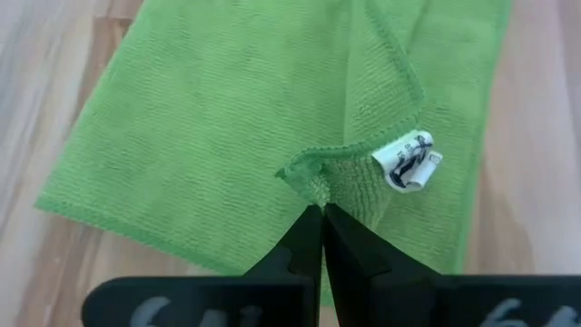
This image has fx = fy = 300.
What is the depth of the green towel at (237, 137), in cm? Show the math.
True span ≈ 20.3 cm
Opposite edges: (71, 137), (481, 137)
Span in pixels = 481 − 71 = 410 px
Distance from the camera = focal length × true span ÷ span in pixels = 300 × 20.3 ÷ 410 = 14.9 cm
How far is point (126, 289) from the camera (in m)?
0.035
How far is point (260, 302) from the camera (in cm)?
3.5
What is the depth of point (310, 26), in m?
0.160
